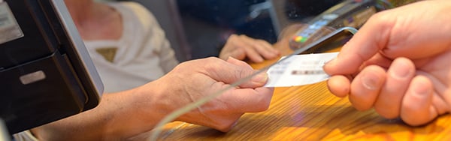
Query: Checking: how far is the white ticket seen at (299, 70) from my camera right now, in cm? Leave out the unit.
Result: 68.2
